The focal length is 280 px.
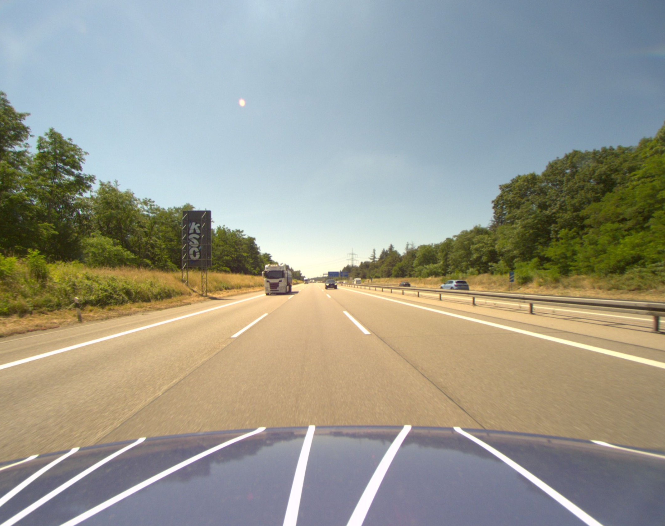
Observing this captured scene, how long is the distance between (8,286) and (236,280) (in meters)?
33.9

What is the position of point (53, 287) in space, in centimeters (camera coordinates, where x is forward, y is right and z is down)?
(1288, -1382, 122)

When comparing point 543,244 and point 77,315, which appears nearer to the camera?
point 77,315

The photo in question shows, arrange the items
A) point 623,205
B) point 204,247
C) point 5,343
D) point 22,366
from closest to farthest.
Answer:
point 22,366
point 5,343
point 204,247
point 623,205

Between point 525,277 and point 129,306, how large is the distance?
46.1 m

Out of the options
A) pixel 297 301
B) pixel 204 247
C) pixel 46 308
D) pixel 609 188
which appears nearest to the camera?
pixel 46 308

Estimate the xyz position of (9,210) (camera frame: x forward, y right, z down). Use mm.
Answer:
(22904, -28228, -4532)

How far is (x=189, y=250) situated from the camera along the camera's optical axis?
95.2 feet

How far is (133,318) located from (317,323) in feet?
33.1

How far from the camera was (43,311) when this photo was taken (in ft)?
36.9

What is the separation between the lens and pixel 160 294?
66.2 feet

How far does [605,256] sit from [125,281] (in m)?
44.3

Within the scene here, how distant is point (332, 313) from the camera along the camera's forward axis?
45.9 ft

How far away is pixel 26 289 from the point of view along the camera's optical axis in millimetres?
11559

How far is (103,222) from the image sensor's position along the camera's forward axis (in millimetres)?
46524

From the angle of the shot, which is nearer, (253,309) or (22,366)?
(22,366)

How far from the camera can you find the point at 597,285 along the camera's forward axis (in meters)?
30.8

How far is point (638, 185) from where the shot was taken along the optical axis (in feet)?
128

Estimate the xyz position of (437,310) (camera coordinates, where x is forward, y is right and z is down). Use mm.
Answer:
(13783, 4938, 2324)

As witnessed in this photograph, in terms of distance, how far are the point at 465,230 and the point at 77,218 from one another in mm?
80193

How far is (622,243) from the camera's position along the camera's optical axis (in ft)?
102

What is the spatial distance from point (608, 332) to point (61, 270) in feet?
79.2
